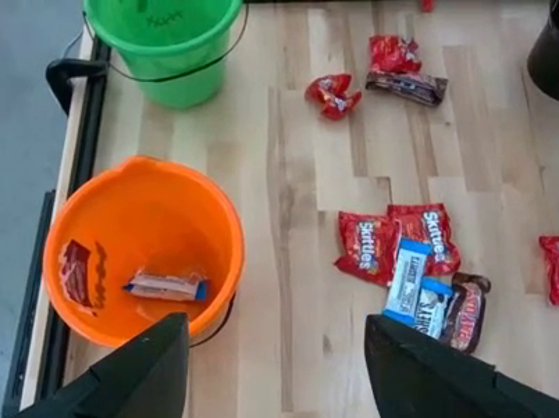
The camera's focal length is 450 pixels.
the orange pail near [145, 250] offset from gripper (L/R) ... 112 mm left.
forward gap from fingertips along the gripper's axis to the orange pail near [145, 250] ... 366 mm.
